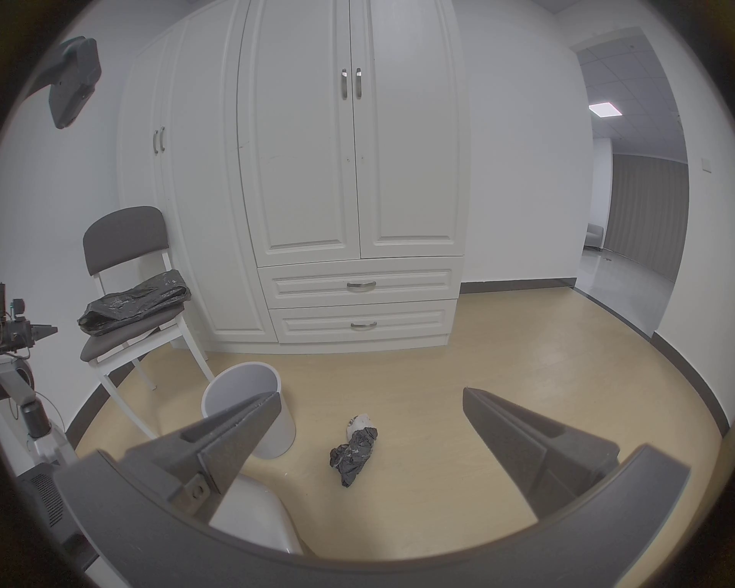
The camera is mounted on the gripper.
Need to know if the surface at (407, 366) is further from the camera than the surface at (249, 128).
yes

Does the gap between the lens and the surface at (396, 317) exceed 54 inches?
no

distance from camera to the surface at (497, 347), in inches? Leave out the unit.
34.0

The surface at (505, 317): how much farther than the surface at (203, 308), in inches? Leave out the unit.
12.4

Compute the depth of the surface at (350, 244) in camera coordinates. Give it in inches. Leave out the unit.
26.8

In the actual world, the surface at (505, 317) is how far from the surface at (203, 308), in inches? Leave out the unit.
65.9

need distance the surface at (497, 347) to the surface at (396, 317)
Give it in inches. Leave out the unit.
21.9

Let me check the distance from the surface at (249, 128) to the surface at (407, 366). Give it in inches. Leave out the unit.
42.9

